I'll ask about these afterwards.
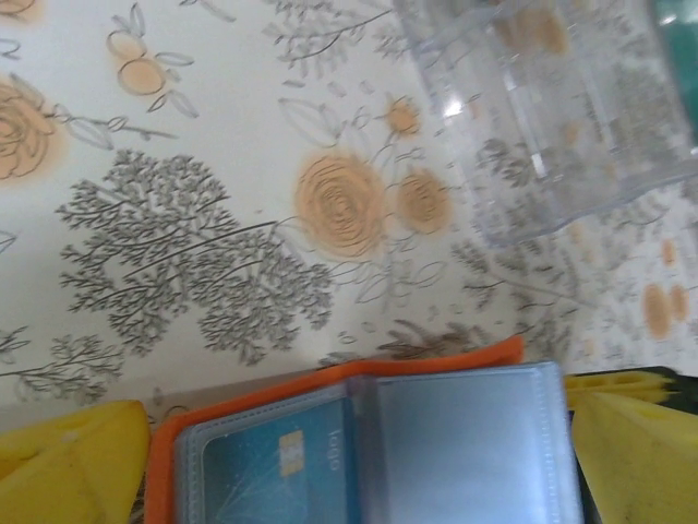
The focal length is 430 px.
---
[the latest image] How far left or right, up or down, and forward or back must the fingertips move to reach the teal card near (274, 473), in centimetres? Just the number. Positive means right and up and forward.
(-2.4, -3.5, 1.3)

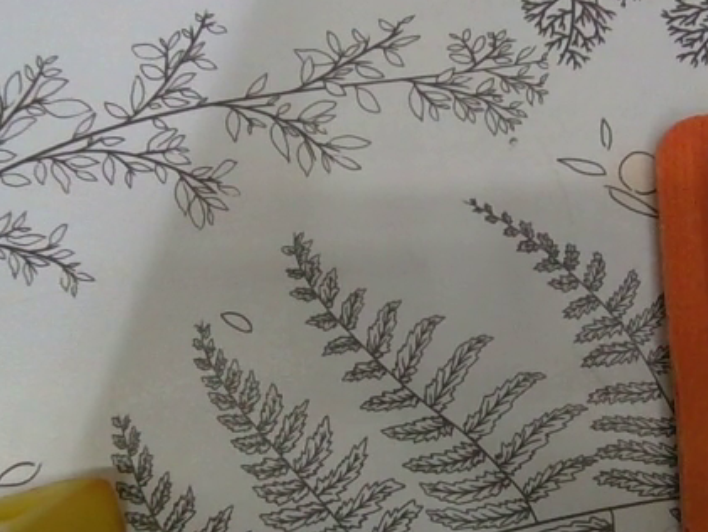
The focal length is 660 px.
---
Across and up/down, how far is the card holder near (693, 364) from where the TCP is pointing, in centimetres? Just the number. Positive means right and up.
(3.7, 1.6)

